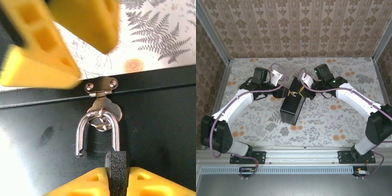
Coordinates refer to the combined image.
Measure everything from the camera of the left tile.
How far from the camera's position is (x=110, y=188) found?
0.08 m

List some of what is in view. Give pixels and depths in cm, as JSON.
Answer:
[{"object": "padlock", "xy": [116, 166], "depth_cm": 8.0}]

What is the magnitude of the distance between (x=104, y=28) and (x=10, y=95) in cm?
8.2

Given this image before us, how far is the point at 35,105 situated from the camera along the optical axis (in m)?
0.13

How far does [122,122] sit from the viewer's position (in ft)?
0.39

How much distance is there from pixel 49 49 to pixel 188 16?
36.5 cm

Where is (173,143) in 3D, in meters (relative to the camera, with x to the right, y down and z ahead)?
(0.044, 0.026, 0.106)

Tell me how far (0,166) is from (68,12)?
112 mm

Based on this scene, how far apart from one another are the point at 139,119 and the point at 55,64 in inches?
2.32

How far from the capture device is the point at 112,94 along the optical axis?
0.13 metres

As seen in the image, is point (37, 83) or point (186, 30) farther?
point (186, 30)

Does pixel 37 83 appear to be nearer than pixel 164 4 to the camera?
Yes

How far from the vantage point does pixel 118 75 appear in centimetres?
13.1

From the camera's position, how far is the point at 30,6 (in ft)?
0.28

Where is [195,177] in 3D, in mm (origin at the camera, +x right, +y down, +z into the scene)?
(53, 43, 97)

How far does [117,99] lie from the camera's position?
0.407 feet

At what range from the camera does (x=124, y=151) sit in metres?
0.08

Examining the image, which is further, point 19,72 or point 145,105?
point 145,105
